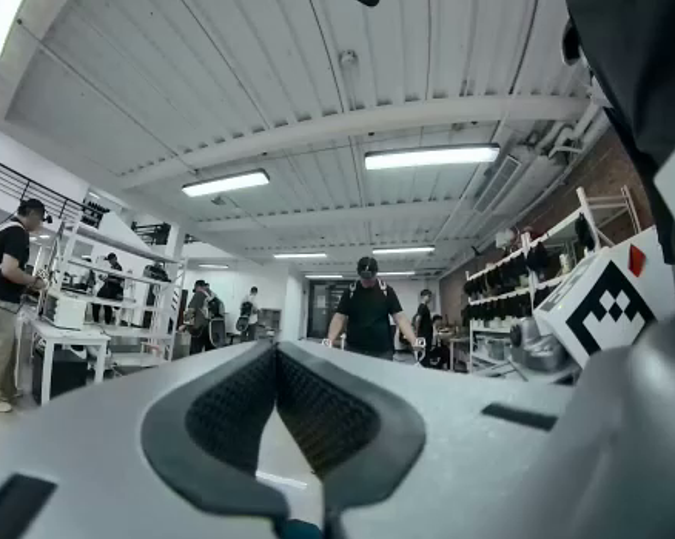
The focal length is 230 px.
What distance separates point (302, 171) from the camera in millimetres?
2806

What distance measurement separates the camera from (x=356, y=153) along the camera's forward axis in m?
2.495

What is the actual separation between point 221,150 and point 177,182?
1334mm

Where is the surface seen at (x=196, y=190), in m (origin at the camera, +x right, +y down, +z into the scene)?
(-1.687, -0.949, 2.360)

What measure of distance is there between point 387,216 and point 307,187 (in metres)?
1.483

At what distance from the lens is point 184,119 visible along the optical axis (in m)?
1.657

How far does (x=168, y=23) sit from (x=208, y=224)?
153.92 inches

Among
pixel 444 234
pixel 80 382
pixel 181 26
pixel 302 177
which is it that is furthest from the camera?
pixel 444 234

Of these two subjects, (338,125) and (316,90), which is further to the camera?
(338,125)

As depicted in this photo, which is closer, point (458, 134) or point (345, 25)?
point (345, 25)

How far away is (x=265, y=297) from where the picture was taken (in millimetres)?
5343

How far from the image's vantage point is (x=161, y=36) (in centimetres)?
81.6

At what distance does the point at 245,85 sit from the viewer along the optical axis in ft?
4.737

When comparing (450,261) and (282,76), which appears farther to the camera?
(450,261)

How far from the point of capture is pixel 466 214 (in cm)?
381.6

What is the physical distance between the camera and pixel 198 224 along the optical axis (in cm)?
422.7

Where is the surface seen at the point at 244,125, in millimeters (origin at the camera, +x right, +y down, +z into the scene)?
(-867, -1425, 1888)

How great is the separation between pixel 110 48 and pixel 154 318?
4.054 m

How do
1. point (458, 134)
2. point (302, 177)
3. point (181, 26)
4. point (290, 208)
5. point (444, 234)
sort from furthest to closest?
point (444, 234) → point (290, 208) → point (302, 177) → point (458, 134) → point (181, 26)

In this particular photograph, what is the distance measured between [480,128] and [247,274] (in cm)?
531.0

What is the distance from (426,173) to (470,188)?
830 mm

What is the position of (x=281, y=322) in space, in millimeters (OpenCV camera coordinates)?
(-1234, 1236, 5214)

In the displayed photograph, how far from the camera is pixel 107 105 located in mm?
1194
